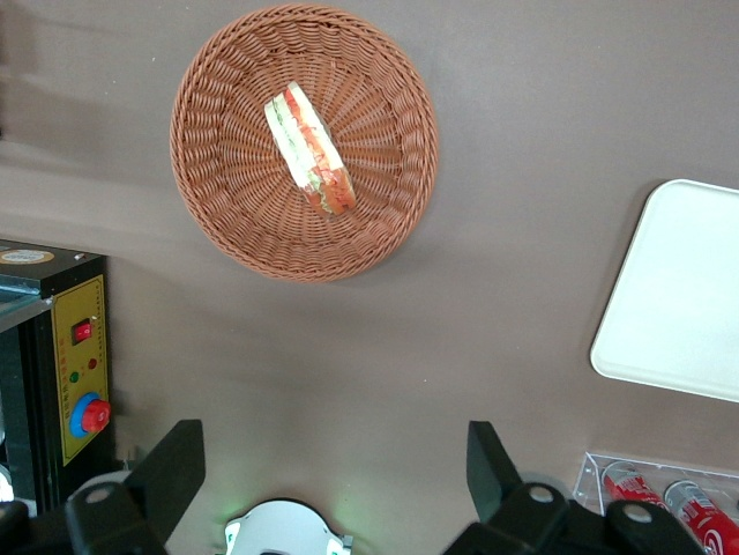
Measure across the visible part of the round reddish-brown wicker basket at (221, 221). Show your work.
Real size ≈ 29.1 cm
Opposite edges: (170, 143), (437, 143)
Apparent size = 437 - 170 = 267 px
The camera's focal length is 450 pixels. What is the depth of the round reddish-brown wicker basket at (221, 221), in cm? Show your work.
Distance from the camera = focal length * real size / apparent size = 450 * 29.1 / 267 = 49.0 cm
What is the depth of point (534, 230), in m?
0.555
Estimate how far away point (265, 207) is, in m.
0.549
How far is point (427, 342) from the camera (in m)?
0.606
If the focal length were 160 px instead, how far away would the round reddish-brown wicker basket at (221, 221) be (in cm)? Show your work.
Distance from the camera = focal length * real size / apparent size = 160 * 29.1 / 267 = 17.4 cm
